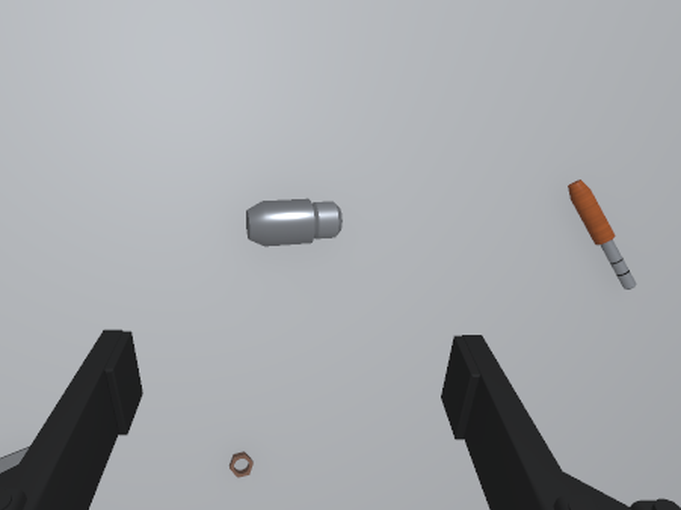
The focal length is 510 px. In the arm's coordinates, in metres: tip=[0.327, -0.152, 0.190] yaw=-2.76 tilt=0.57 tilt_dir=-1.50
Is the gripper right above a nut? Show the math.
Nut: at (240, 471)
Going straight down, the gripper lands at: (252, 334)
Error right in the image ≈ -0.005 m
Error up in the image ≈ -0.064 m
Image right, in the arm's axes = (cos(yaw), sin(yaw)) = (cos(-2.76), sin(-2.76)) = (-0.928, -0.372)
Image up, in the arm's axes = (-sin(yaw), cos(yaw)) = (0.372, -0.928)
Move = error right · image right + error up · image up = -0.005 · (-0.928, -0.372) + (-0.064) · (0.372, -0.928) = (-0.019, 0.061) m
Goal = tip + move = (0.327, -0.152) + (-0.019, 0.061) = (0.308, -0.091) m
Length of the move = √((-0.019)² + 0.061²) = 0.064 m
Lined up (within 0.02 m)? 0.064 ≥ 0.02, so no
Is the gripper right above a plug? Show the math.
Plug: at (292, 222)
Going straight down, the gripper lands at: (252, 334)
Error right in the image ≈ 0.014 m
Error up in the image ≈ 0.050 m
Image right, in the arm's axes = (cos(yaw), sin(yaw)) = (cos(-2.76), sin(-2.76)) = (-0.928, -0.372)
Image up, in the arm's axes = (-sin(yaw), cos(yaw)) = (0.372, -0.928)
Move = error right · image right + error up · image up = 0.014 · (-0.928, -0.372) + 0.050 · (0.372, -0.928) = (0.006, -0.052) m
Goal = tip + move = (0.327, -0.152) + (0.006, -0.052) = (0.333, -0.204) m
Length of the move = √(0.006² + (-0.052)²) = 0.052 m
Lined up (within 0.02 m)? 0.052 ≥ 0.02, so no
